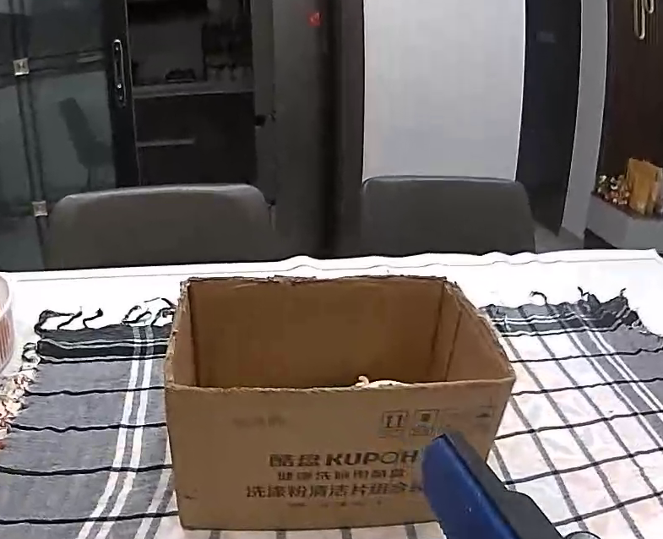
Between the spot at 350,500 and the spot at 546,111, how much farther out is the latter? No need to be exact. approximately 108in
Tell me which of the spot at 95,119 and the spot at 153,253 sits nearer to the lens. the spot at 153,253
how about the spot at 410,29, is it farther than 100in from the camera no
